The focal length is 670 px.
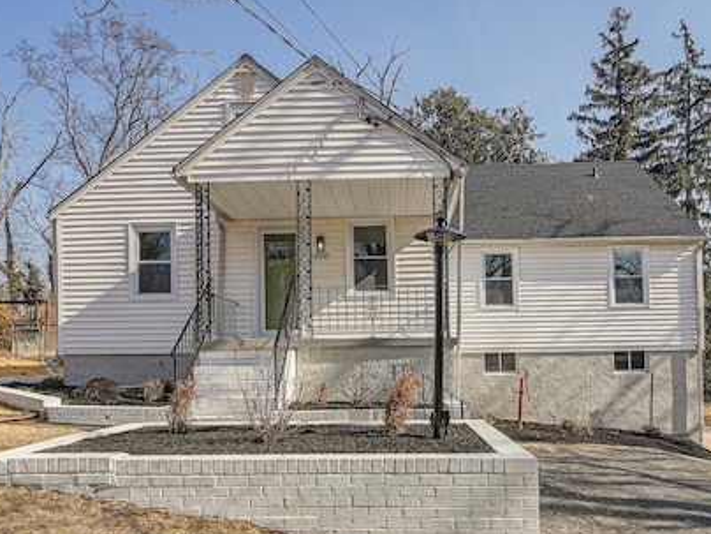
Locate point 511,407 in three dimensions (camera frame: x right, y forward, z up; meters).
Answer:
(3.34, 14.29, -2.99)

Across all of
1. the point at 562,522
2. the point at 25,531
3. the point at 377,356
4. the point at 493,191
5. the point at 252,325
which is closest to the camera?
the point at 25,531

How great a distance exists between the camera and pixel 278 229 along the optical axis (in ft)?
44.4

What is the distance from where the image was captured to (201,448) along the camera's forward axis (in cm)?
593

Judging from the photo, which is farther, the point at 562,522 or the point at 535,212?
the point at 535,212

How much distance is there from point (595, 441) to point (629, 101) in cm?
2474

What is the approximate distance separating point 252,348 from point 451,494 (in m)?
6.42

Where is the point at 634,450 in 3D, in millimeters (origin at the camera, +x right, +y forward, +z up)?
(4393, 10436, -2869)

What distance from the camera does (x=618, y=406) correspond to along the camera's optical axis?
14.1m

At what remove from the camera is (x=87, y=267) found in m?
13.8

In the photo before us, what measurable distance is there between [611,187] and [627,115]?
664 inches

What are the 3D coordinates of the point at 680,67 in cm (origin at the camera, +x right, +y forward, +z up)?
(1554, 3060, 951)

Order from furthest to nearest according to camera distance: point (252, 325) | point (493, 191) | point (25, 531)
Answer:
point (493, 191) > point (252, 325) > point (25, 531)

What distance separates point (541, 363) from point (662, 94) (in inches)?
877

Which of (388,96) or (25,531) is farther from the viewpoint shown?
(388,96)

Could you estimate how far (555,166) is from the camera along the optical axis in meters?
18.0

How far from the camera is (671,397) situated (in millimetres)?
14033

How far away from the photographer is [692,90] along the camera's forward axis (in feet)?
99.3

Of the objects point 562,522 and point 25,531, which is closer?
point 25,531

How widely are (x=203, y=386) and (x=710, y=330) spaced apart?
2288 centimetres

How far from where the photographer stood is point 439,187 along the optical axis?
11.1m

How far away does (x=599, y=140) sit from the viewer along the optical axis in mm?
32159

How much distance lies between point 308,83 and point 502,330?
7.06 metres
